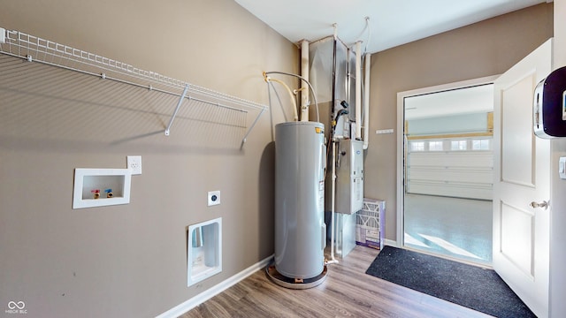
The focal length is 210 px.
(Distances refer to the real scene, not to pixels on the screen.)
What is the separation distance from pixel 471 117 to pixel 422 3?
5.90 meters

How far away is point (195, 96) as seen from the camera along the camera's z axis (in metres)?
1.70

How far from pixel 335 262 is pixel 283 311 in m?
0.95

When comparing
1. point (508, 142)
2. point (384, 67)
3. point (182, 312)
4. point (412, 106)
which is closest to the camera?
point (182, 312)

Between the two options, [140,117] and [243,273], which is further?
[243,273]

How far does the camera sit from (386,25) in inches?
93.1

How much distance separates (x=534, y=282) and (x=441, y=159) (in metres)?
5.89

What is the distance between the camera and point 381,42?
2727 millimetres

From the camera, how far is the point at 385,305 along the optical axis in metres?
1.71

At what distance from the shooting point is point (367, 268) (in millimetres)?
2270

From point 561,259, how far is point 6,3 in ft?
10.5

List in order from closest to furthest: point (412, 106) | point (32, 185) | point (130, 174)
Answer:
point (32, 185) < point (130, 174) < point (412, 106)

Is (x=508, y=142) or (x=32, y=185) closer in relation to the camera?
(x=32, y=185)

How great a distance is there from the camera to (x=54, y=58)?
1131 mm

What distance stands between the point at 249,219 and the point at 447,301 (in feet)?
6.09

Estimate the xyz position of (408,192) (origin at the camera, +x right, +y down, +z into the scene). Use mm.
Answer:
(4298, 1139, 7195)

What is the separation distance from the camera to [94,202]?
48.3 inches

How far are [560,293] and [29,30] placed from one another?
10.6 ft

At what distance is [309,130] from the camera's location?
1.97m

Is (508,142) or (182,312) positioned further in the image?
(508,142)

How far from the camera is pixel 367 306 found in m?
1.69

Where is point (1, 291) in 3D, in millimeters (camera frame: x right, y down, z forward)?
(-1319, 623, 981)

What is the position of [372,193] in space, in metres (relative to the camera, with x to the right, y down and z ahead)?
(1.28, 0.49, 2.99)
